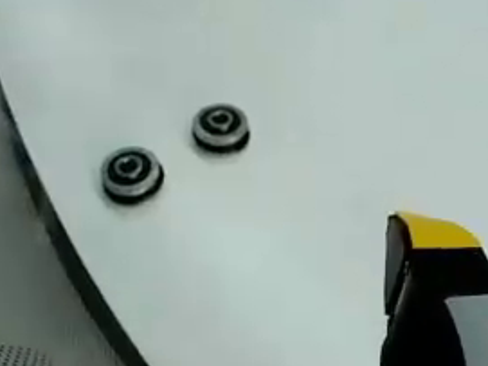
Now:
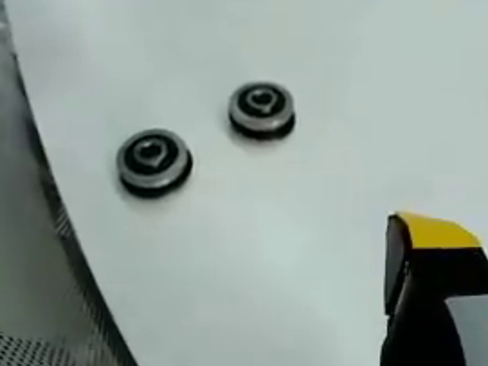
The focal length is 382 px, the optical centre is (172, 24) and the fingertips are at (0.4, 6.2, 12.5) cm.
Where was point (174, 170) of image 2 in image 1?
[148, 181]
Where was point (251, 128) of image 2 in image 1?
[212, 144]
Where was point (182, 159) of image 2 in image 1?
[155, 172]
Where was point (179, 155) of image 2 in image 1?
[152, 169]
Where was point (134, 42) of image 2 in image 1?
[106, 65]
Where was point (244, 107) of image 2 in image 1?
[205, 126]
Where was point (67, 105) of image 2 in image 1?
[51, 124]
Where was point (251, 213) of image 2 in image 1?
[215, 216]
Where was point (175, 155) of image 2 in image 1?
[149, 169]
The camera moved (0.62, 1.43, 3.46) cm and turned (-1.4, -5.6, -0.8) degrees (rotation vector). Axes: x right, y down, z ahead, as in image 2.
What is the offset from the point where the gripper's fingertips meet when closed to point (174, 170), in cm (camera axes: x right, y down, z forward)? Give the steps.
Match in image 1: (148, 181)
Lens distortion: too large to triangulate
Depth: about 19.6 cm
Right of the camera: about 0.1 cm
Down from the camera: about 7.9 cm
Offset = (right, down, depth) - fingertips = (0.1, 7.9, 19.6) - (0.4, 6.2, 12.5) = (-0.3, 1.7, 7.1) cm
If I closed now, would that point be between the fingertips? no
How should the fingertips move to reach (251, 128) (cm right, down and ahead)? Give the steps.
Match in image 1: (212, 144)
Lens distortion: small
Without the rotation = (212, 144) rotated by (1.4, 5.6, 0.8) degrees = (248, 136)
Parallax in y = 136 - 128 = 8 px, too small to triangulate
Depth: about 21.9 cm
Right of the camera: about 4.7 cm
Down from the camera: about 6.2 cm
Offset = (right, down, depth) - fingertips = (4.7, 6.2, 21.9) - (0.4, 6.2, 12.5) = (4.3, 0.0, 9.4) cm
If I closed now, would that point be between the fingertips? no
